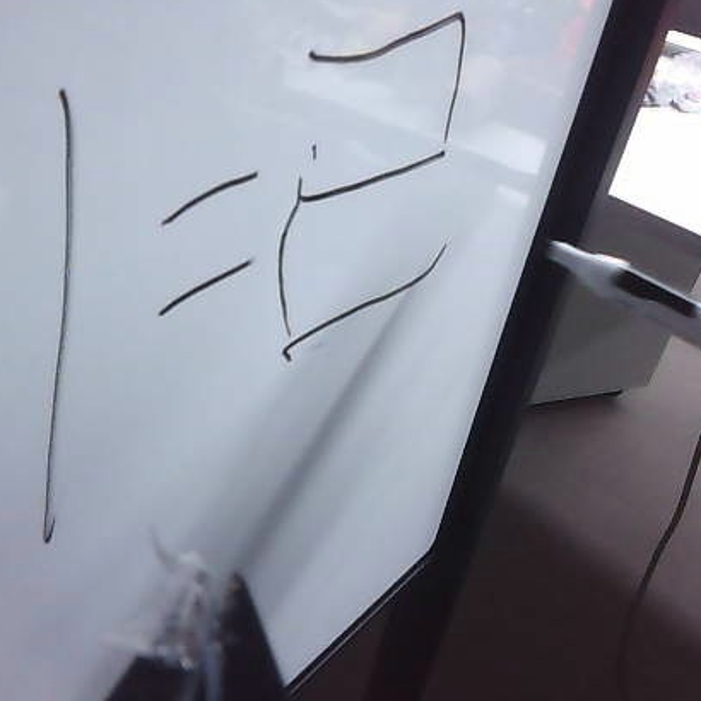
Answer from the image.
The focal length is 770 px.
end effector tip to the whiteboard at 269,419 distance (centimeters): 18.2
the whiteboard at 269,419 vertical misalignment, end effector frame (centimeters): down 9.5
